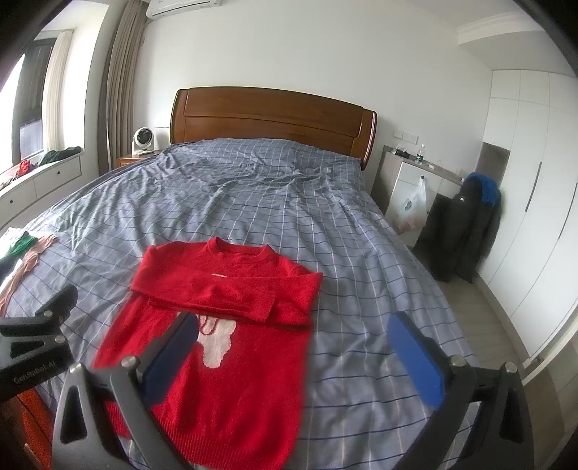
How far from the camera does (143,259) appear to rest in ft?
1.389

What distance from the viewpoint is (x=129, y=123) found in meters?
1.674

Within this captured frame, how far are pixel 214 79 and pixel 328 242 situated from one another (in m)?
1.948

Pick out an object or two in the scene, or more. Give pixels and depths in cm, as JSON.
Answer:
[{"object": "fan", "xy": [142, 140], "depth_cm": 168.8}]

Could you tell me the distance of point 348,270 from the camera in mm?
557

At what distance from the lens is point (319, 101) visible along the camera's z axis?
156.4 cm

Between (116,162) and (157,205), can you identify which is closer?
(157,205)

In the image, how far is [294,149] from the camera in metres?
1.498

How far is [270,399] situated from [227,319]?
161 millimetres

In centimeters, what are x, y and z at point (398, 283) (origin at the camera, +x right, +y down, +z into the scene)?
(27.8, 8.9, 52.2)

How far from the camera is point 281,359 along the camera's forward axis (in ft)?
1.071

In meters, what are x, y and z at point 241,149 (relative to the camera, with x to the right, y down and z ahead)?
(-0.352, -0.707, 1.445)

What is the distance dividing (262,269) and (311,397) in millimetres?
303

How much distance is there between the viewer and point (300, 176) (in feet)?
4.224

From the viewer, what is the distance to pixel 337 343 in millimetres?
374

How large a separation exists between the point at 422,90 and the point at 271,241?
215.6 centimetres

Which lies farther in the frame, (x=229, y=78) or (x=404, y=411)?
(x=229, y=78)
